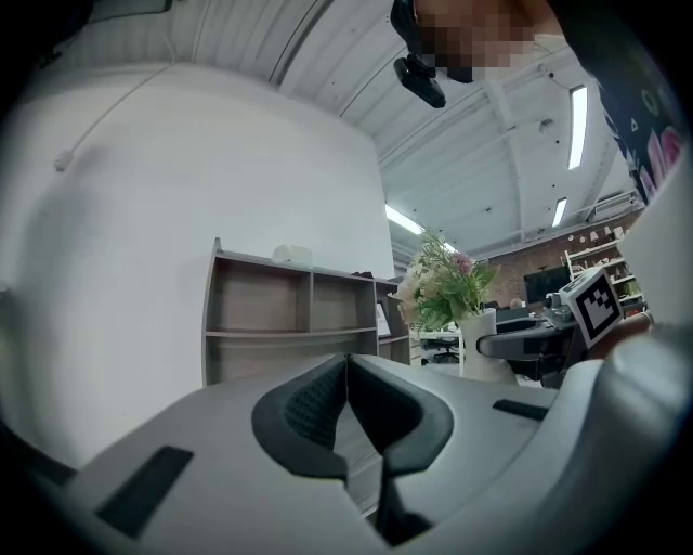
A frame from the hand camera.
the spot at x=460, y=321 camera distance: 194mm
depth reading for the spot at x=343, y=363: 99mm
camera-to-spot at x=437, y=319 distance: 212mm
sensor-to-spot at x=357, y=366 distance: 94mm
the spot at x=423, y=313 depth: 220mm
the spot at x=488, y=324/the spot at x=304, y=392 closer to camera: the spot at x=304, y=392
